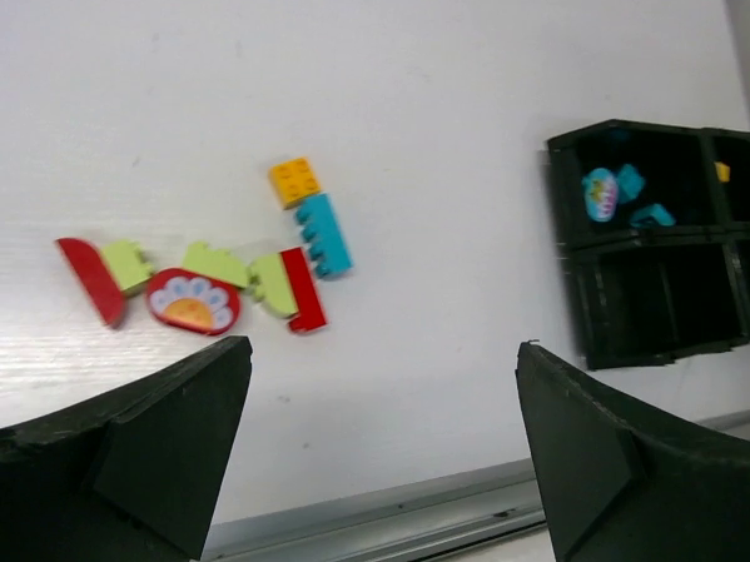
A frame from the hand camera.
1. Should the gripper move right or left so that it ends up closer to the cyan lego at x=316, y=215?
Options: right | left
left
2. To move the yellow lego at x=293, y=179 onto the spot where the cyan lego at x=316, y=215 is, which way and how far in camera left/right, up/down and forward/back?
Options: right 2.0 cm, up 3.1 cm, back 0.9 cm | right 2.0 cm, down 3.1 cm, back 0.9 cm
right 2.0 cm, down 3.1 cm, back 0.9 cm
